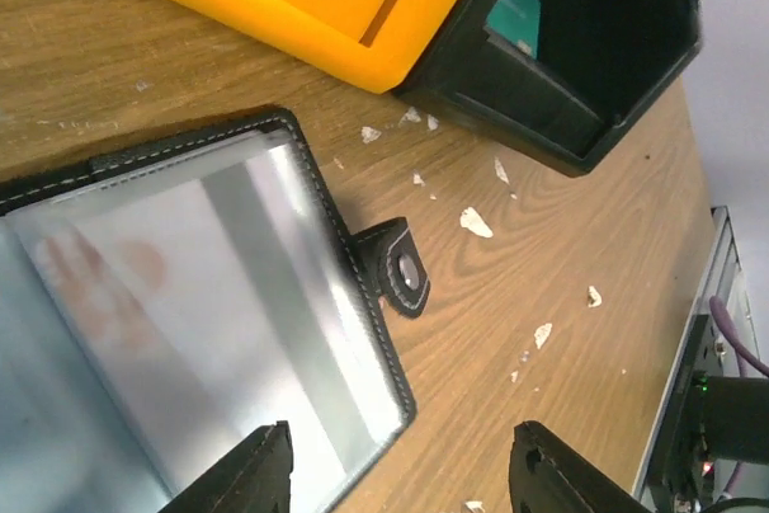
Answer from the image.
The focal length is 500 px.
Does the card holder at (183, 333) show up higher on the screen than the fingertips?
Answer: yes
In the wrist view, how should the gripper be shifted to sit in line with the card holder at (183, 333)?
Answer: left: 4.6 centimetres, up: 1.5 centimetres
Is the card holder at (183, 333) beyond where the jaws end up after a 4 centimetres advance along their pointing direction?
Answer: no
